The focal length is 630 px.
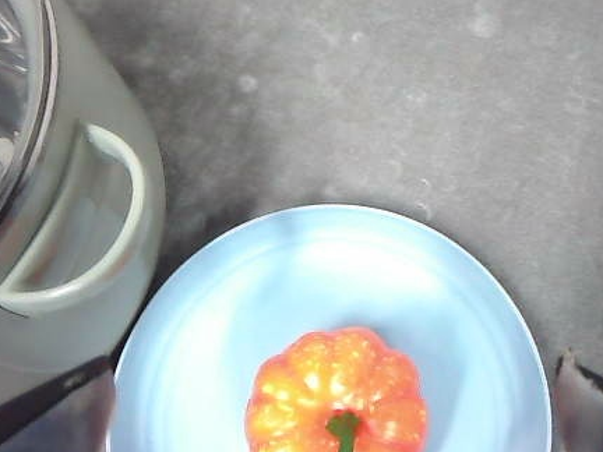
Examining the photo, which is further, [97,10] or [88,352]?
[97,10]

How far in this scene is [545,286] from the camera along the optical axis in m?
0.315

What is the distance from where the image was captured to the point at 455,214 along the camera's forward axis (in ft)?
1.102

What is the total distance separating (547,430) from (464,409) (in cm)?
4.1

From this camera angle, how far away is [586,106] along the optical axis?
0.349 m

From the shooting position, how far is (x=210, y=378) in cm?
31.7

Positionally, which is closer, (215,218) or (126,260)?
(126,260)

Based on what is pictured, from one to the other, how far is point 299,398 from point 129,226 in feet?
0.316

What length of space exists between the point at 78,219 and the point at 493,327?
0.192 metres

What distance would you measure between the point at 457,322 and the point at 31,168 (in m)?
0.202

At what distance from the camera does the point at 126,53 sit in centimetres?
40.2

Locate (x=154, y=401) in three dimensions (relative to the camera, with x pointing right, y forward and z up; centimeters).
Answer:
(-7.2, 31.2, -8.6)

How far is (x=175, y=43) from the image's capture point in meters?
0.401

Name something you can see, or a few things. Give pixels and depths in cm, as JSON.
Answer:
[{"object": "pumpkin", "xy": [338, 419], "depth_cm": 24.7}, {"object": "plate", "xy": [465, 324], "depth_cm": 30.7}]

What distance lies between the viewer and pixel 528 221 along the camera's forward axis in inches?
12.96

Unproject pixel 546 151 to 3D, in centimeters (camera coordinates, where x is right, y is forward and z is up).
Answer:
(13.5, 34.2, 4.1)

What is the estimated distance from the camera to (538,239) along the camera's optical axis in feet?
1.065

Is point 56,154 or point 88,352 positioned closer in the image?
point 56,154
